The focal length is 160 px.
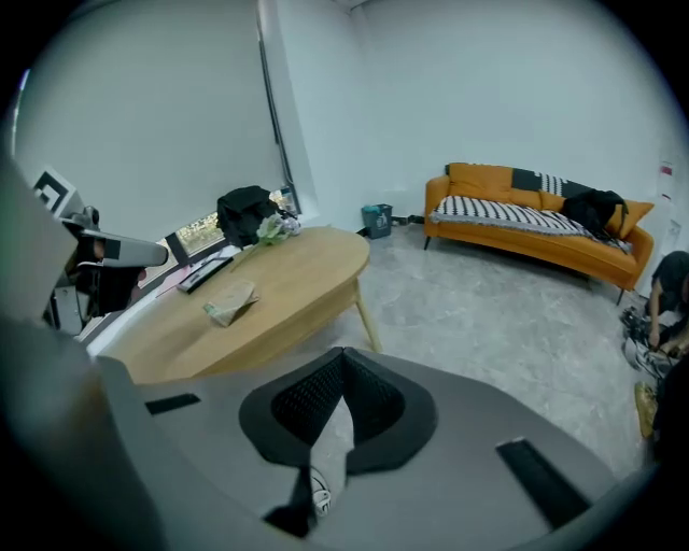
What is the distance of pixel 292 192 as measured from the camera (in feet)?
3.77

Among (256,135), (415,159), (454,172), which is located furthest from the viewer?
(415,159)

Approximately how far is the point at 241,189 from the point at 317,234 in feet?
2.31

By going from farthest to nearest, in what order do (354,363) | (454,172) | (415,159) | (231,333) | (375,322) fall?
1. (415,159)
2. (454,172)
3. (375,322)
4. (231,333)
5. (354,363)

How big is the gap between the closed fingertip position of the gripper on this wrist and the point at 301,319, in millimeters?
229

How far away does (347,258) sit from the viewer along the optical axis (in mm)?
378

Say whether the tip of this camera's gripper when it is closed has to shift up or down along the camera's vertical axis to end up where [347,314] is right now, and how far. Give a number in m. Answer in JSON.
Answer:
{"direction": "down", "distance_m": 0.157}

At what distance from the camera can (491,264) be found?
2.976 feet

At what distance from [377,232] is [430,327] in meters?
1.05

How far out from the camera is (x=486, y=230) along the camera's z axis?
2.586 ft

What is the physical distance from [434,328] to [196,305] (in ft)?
2.78

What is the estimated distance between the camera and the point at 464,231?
89.0cm

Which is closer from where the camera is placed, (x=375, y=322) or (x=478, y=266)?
(x=375, y=322)

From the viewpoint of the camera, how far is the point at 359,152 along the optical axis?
122.4 cm

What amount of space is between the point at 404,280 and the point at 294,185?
1.05 meters

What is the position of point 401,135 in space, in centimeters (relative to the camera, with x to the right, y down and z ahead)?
(53.0, -135.3, 126.7)

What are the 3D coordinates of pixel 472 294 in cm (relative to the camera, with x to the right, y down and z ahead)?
(67.6, 11.4, 75.0)

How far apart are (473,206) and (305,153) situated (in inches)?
44.73

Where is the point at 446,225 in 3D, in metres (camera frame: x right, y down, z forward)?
(0.648, -0.312, 0.945)

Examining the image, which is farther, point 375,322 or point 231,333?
point 375,322

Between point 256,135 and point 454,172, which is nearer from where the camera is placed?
point 256,135

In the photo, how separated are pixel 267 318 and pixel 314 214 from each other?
101.6 centimetres

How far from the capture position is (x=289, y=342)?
320 mm

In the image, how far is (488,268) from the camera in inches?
34.67

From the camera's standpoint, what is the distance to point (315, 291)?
0.974ft

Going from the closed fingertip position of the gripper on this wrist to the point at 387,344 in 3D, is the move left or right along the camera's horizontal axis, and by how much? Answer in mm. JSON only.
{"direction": "right", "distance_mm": 173}

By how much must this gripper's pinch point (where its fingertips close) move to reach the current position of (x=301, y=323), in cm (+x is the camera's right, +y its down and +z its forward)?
(-8.5, 5.1, 21.6)
